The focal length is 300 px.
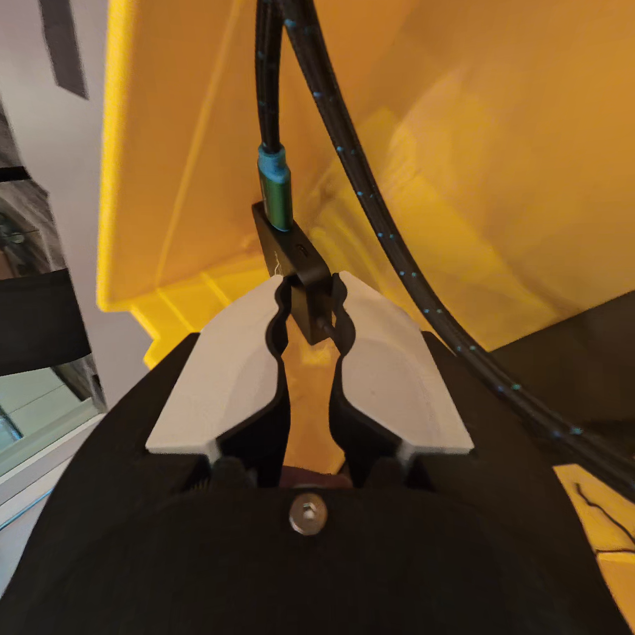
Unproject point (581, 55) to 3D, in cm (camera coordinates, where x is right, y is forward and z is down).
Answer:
(8.3, 9.4, -8.3)

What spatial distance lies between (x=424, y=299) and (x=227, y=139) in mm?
86

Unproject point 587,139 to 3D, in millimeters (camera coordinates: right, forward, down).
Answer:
(91, 102, -61)

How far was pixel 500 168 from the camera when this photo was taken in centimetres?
11.8

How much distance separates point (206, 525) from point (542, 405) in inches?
2.95

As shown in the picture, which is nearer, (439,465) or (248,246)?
(439,465)

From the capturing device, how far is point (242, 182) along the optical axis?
0.419ft

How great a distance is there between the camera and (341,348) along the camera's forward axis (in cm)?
10.6

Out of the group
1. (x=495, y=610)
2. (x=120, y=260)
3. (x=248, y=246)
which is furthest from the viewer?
(x=248, y=246)

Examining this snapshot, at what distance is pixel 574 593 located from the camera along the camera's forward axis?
0.154 ft

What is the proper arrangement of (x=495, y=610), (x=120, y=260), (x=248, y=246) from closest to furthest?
(x=495, y=610) < (x=120, y=260) < (x=248, y=246)

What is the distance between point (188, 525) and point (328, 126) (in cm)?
8.1

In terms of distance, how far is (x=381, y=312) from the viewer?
101 mm

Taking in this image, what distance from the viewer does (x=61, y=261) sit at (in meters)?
2.463

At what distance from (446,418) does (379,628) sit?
39 mm

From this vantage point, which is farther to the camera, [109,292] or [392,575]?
[109,292]

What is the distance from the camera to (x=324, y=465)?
158 millimetres

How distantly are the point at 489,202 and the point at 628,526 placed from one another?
0.565 feet

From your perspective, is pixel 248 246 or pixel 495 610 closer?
pixel 495 610

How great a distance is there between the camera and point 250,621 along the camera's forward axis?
0.041m

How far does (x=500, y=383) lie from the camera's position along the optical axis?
7.8 cm

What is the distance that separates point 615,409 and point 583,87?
0.101 m

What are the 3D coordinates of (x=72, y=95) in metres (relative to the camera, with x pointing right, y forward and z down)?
(-0.212, 0.248, -0.193)
